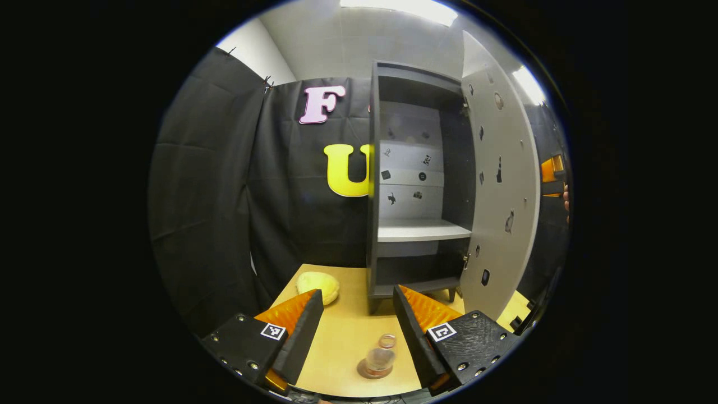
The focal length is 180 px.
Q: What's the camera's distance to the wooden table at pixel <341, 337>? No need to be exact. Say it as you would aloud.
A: Forty-one centimetres
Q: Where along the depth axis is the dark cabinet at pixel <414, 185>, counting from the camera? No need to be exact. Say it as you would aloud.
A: Seventy-nine centimetres
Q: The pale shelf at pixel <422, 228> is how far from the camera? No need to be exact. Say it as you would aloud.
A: Sixty centimetres
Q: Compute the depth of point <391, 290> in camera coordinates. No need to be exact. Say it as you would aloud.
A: Fifty-one centimetres
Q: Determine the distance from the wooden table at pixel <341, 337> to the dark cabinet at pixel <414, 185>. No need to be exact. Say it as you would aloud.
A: Seventy-six centimetres
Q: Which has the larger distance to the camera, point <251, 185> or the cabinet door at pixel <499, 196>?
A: Point <251, 185>
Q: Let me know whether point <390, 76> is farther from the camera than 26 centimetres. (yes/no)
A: Yes
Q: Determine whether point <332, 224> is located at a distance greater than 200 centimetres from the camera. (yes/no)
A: No
